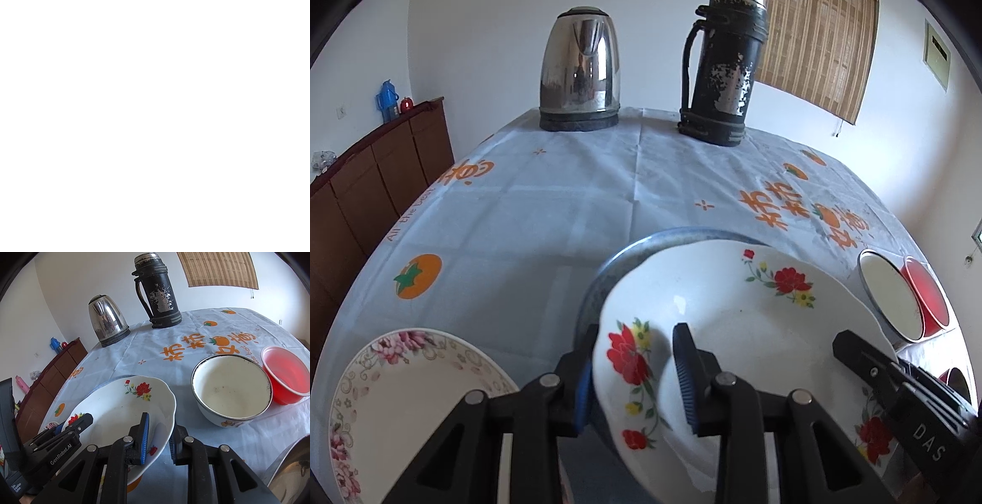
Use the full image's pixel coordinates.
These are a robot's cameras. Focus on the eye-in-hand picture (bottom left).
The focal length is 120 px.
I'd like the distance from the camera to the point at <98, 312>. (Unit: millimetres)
395 mm

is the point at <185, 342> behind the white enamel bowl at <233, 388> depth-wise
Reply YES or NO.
YES

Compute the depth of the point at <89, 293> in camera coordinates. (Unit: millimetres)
1262 mm

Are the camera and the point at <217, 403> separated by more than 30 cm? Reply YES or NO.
NO

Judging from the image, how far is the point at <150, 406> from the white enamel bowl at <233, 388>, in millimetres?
131 mm

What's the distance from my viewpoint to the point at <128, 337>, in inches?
19.2 in

